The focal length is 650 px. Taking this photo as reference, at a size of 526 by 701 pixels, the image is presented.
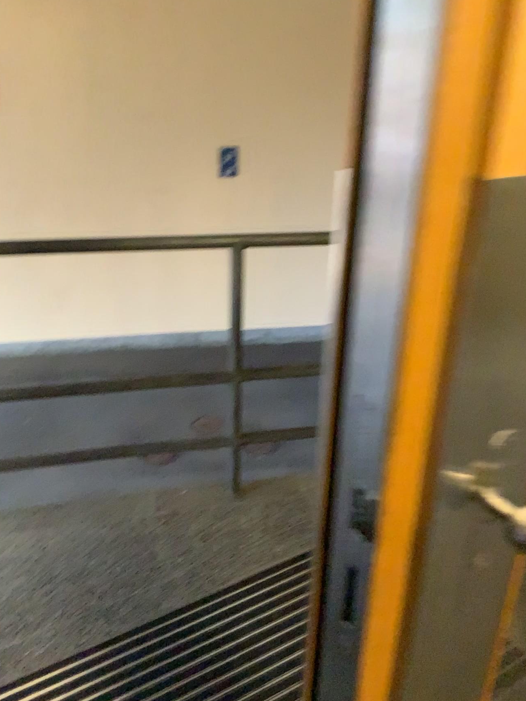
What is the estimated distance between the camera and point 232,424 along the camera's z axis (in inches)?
86.8

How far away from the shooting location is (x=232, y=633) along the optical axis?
174cm

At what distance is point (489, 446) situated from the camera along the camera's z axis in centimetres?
64

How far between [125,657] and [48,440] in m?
2.76

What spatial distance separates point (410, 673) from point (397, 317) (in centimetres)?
43

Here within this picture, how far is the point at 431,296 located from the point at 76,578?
1715 mm

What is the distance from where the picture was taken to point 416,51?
0.43m

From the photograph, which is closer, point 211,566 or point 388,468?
point 388,468

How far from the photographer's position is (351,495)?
1.94 feet

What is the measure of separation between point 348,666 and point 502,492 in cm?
24

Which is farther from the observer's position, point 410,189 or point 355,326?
point 355,326

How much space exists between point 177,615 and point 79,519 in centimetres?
53

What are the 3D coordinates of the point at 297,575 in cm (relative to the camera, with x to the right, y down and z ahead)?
(10, 66, 190)

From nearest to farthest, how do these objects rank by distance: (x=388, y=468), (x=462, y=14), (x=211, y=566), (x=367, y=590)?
(x=462, y=14) < (x=388, y=468) < (x=367, y=590) < (x=211, y=566)

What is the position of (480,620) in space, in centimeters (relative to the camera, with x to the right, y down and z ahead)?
(26, 32, 77)

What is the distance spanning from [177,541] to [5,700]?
2.16ft

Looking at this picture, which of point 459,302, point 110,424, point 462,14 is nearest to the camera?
point 462,14

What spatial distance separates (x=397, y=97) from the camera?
449 millimetres

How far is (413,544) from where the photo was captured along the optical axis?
61cm

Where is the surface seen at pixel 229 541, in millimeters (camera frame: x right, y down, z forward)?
(-107, 609, 2073)

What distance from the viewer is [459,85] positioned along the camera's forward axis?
0.44 m

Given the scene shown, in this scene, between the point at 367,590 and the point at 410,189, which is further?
the point at 367,590

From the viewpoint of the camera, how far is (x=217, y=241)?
1.97 meters
